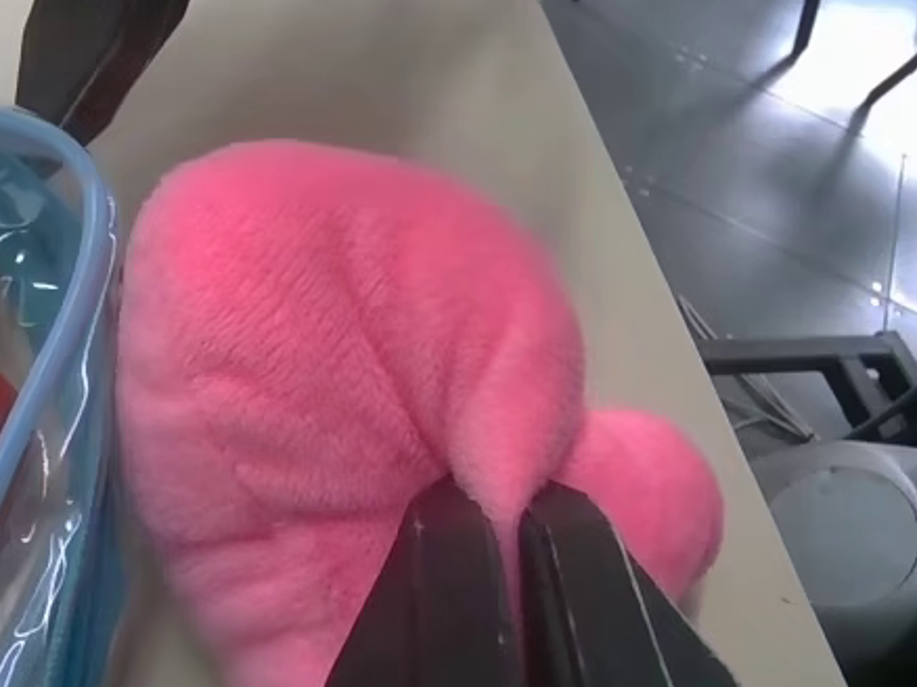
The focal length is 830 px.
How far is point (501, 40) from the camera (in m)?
0.225
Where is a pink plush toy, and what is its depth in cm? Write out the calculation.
Pixel: (348, 336)
Edges: (153, 534), (567, 305)
Apparent span = sqrt((567 - 153)^2 + (534 - 305)^2) = 473 px
True span: about 5.7 cm
Distance = focal length * true span / apparent span = 830 * 5.7 / 473 = 10.0 cm
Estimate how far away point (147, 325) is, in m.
0.094
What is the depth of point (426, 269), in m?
0.095
